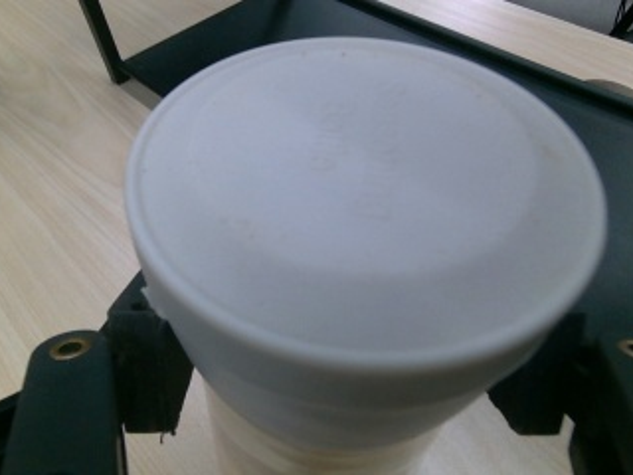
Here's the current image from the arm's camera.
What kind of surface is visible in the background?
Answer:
A light wood-grain surface.
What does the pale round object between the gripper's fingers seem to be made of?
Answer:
It seems to be made of plastic.
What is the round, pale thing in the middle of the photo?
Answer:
It looks like the lid or the base of a pale container.
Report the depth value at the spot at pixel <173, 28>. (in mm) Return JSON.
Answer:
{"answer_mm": 343}
